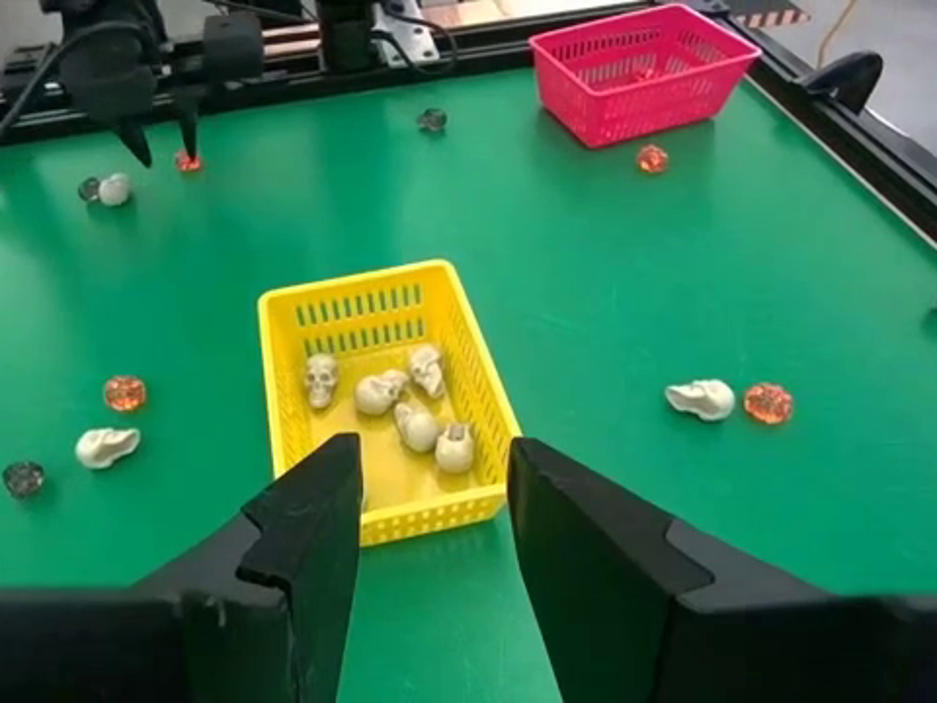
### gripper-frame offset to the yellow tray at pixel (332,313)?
left by 1.5 inches; down by 2.0 inches; forward by 10.4 inches

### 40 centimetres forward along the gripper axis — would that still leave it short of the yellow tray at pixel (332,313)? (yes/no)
no

